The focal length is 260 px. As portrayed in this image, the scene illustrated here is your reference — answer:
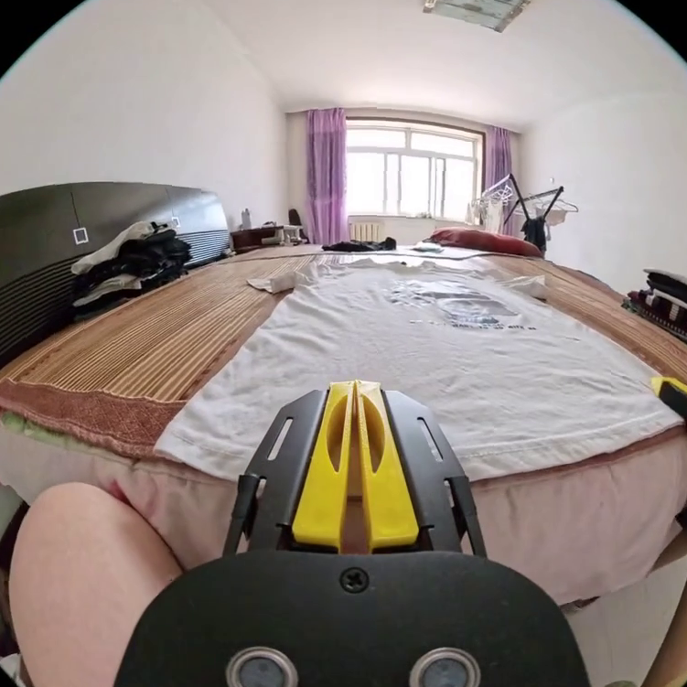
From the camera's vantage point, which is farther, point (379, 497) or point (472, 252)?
point (472, 252)

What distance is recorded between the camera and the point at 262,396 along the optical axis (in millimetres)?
219

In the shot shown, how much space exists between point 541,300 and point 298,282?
0.63 metres

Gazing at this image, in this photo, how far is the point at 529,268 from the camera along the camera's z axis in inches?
35.78

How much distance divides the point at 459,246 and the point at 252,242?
5.978 feet

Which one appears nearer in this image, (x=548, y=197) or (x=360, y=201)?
(x=548, y=197)

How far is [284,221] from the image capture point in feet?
12.05

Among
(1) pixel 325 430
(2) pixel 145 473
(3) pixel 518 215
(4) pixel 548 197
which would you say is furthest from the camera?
(3) pixel 518 215

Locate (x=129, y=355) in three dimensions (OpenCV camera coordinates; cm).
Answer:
(-32.7, 0.5, 32.0)

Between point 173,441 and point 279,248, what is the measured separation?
2.04 meters

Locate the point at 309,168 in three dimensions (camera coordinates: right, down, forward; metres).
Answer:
(-0.526, -2.708, 3.551)

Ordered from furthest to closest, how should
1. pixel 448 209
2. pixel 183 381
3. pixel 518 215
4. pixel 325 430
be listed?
pixel 448 209, pixel 518 215, pixel 183 381, pixel 325 430

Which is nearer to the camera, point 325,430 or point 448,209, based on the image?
point 325,430

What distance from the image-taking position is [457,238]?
154.0 cm

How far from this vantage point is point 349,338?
32.9cm

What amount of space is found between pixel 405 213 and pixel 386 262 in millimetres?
3600

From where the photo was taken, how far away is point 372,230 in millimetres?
3948

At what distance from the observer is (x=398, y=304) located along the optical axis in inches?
18.52

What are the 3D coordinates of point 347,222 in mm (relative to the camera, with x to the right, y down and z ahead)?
(47, -1861, 3813)

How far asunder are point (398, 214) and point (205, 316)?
4159mm

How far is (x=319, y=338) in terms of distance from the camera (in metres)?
0.33

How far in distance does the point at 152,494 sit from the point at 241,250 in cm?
245.7

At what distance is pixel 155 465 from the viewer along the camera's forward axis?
14.6 centimetres
